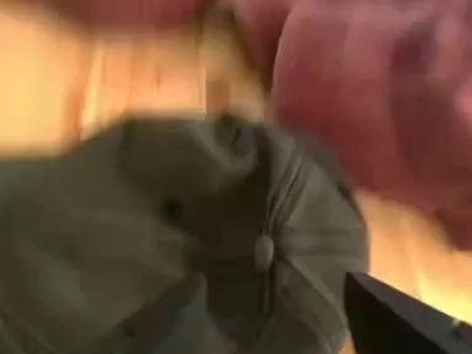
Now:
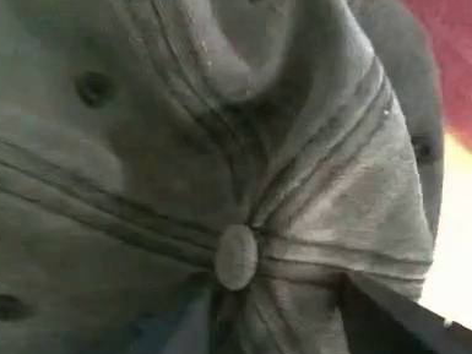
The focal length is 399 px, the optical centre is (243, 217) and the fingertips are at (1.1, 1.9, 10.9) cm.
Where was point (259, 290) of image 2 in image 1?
[281, 263]
